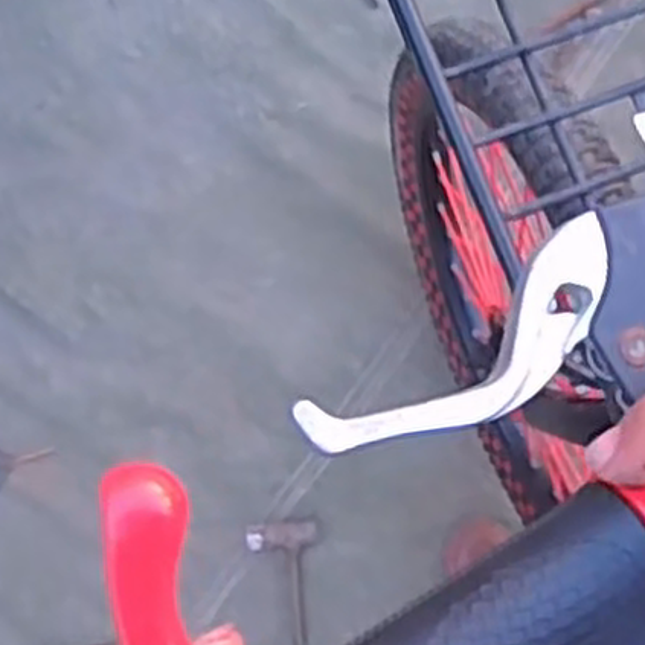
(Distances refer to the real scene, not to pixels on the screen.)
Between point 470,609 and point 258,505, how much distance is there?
3.095 feet

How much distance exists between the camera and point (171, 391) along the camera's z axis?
1.172 m

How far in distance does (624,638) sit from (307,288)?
34.68 inches

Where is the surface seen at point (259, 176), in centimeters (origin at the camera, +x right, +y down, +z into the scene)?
(-6.3, -15.0, 110.4)

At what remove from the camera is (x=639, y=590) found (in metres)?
0.240

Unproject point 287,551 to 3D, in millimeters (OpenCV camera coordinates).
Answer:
(-34, 229, 1148)

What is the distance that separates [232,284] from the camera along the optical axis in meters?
1.121

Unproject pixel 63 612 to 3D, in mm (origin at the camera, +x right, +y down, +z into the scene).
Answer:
(-275, 305, 1221)

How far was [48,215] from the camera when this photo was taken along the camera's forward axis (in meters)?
1.148

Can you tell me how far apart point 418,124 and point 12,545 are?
64.9cm

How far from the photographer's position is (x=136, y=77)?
3.660 ft

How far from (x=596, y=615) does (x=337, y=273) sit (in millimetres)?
877

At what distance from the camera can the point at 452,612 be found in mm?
238

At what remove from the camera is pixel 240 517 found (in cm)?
117.5

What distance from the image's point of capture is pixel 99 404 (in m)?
1.184

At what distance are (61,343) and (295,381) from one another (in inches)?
9.96

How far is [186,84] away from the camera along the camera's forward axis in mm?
1111

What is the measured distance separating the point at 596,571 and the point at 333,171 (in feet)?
2.873
